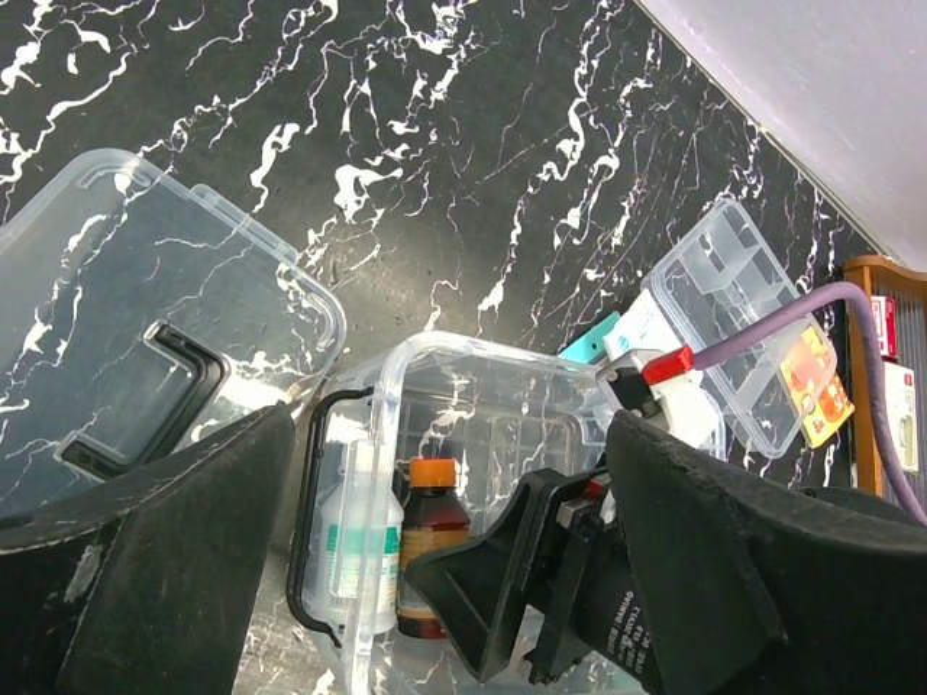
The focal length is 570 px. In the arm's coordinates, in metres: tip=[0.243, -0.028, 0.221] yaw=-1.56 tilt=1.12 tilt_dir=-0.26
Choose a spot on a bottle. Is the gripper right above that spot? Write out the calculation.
Bottle: pixel (436, 521)
Where the gripper would land: (277, 440)
Offset right in the picture ≈ 0.085 m
Offset up in the picture ≈ -0.046 m
Picture right, in the arm's axes = (cos(yaw), sin(yaw)) = (cos(-1.56), sin(-1.56)) = (0.011, -1.000)
Picture up, in the arm's axes = (-sin(yaw), cos(yaw)) = (1.000, 0.011)
Move = offset right * picture right + offset up * picture up = 0.085 * (0.011, -1.000) + (-0.046) * (1.000, 0.011) = (-0.045, -0.086) m
New position = tip + move = (0.243, -0.028) + (-0.045, -0.086) = (0.198, -0.114) m
Length of the move = sqrt((-0.045)^2 + (-0.086)^2) = 0.097 m
Lined up (within 0.02 m)? 0.097 >= 0.02, so no
